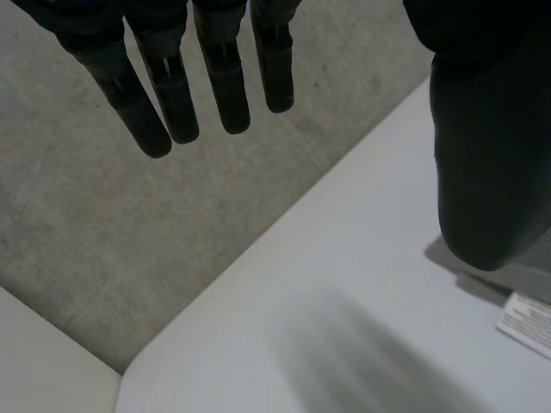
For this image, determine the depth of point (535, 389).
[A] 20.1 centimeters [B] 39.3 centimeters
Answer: [A] 20.1 centimeters
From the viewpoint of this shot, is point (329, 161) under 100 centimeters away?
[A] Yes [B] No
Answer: [A] Yes
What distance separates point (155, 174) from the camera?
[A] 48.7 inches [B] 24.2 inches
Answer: [B] 24.2 inches
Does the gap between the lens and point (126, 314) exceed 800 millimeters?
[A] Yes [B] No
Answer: [B] No
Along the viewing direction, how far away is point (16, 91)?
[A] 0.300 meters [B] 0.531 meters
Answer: [B] 0.531 meters
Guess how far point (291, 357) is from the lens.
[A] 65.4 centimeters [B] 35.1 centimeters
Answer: [B] 35.1 centimeters
